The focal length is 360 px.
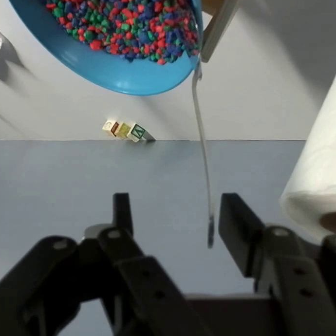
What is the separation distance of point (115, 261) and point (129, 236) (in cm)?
2.2

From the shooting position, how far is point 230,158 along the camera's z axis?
0.728m

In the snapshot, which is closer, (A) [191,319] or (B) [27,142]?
(A) [191,319]

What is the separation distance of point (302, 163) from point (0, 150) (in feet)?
5.448

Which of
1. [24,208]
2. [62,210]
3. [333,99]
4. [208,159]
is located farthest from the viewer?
[24,208]

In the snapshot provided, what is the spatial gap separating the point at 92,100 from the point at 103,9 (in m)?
0.590

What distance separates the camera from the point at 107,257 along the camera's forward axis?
11.1 centimetres

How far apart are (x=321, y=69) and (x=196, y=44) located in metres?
0.292

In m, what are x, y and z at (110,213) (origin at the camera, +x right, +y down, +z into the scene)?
(-0.141, 0.110, 0.861)

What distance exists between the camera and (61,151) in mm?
1214

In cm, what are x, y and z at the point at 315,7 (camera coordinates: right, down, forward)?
(16.1, -17.8, 43.0)

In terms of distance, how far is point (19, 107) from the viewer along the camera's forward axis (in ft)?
3.823

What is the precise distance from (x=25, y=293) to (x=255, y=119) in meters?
0.607

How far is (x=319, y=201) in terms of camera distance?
0.615 feet

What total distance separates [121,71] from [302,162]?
19.6 centimetres

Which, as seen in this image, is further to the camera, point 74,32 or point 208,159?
point 208,159

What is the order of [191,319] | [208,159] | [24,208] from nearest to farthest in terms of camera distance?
1. [191,319]
2. [208,159]
3. [24,208]

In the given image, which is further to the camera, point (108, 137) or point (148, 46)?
point (108, 137)

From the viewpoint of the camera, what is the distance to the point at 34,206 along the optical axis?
1.117 metres

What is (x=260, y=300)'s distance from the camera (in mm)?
100

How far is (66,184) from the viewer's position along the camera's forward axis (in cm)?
106.7

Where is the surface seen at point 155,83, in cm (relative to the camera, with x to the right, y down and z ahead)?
(-1.1, -7.4, 31.4)

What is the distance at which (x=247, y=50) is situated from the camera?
52.0cm
